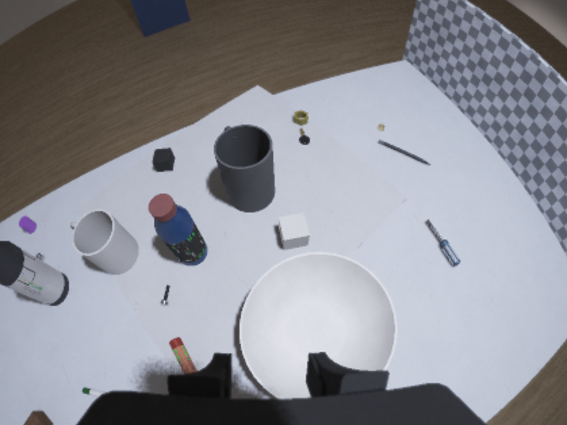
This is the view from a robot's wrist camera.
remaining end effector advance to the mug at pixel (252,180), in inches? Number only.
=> 11
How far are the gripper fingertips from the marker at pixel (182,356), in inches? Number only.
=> 11
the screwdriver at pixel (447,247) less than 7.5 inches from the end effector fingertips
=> no
